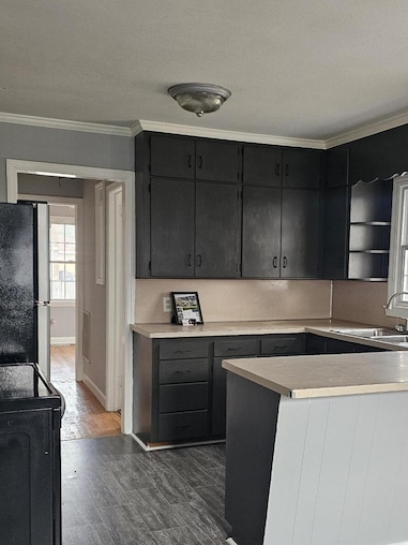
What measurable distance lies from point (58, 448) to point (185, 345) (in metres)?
2.28

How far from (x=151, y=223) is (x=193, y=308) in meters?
0.79

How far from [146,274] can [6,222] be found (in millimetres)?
1983

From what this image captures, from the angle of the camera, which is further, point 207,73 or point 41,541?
point 207,73

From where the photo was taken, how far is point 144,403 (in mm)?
4689

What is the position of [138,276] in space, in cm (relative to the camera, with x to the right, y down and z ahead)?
(-51, 4, 479)

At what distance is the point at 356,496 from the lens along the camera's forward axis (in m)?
2.67

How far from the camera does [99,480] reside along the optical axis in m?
3.84

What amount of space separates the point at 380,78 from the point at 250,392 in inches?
77.7

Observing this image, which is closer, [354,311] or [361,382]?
[361,382]

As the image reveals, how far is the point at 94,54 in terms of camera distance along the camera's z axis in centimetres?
320

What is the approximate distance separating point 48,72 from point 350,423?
2.52 metres

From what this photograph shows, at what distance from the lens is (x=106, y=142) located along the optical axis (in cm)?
487

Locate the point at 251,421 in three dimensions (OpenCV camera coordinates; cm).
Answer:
(22, 69, 274)

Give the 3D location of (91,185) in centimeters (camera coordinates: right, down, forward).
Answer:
(-117, -90, 646)

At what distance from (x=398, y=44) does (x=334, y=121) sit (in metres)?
1.61

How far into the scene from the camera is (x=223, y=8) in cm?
259

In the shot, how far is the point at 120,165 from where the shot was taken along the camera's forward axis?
16.1 ft

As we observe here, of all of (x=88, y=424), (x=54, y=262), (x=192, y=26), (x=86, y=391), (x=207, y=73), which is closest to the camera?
(x=192, y=26)

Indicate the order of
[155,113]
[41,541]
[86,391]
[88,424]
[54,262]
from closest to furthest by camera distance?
[41,541], [155,113], [88,424], [86,391], [54,262]

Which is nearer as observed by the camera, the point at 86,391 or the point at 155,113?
the point at 155,113

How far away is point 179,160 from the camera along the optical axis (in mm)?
4793

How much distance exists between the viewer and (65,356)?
9178mm
